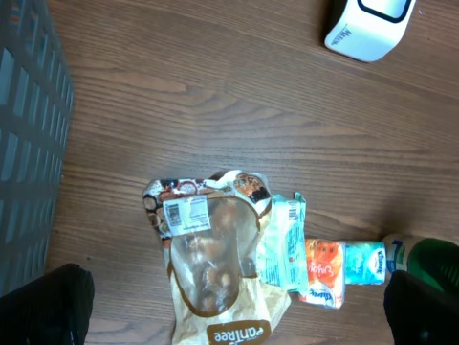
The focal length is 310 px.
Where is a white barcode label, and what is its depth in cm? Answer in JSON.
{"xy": [187, 217], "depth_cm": 33.7}
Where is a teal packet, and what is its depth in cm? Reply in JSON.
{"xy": [365, 253], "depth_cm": 40.0}
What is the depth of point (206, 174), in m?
0.382
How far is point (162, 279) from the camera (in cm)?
36.1
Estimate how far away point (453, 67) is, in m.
0.496
